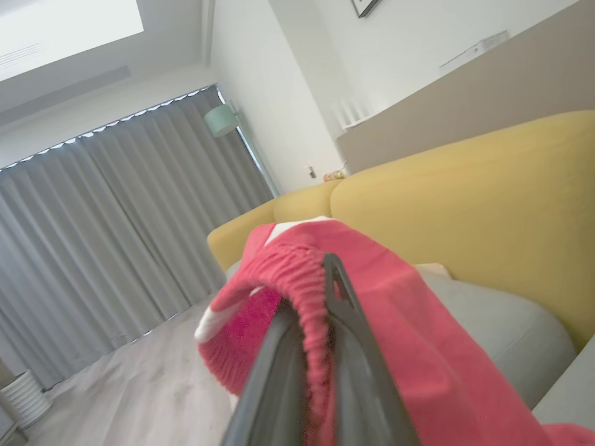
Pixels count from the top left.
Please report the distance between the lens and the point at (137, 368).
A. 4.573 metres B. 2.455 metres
B
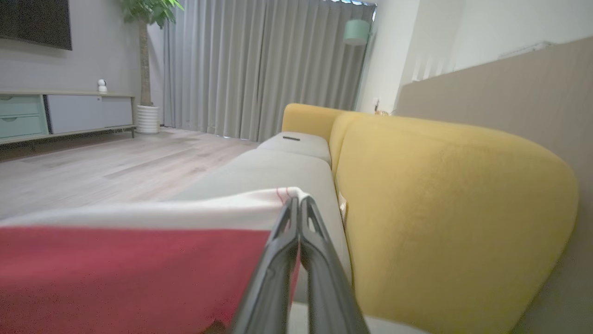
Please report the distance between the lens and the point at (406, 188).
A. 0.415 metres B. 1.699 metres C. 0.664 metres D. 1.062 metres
A
